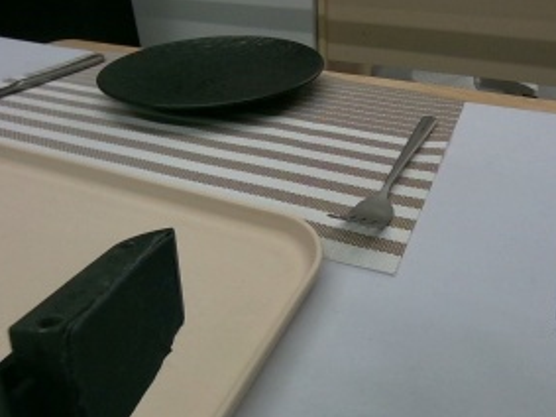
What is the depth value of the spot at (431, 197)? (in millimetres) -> 257 millimetres.
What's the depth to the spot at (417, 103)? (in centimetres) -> 38.0 centimetres.
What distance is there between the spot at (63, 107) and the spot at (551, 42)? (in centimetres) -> 128.9 centimetres.
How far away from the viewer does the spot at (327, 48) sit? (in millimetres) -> 1487 millimetres.
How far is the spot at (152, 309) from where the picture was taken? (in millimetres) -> 84 millimetres.
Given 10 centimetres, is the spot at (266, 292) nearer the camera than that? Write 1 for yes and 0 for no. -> 0
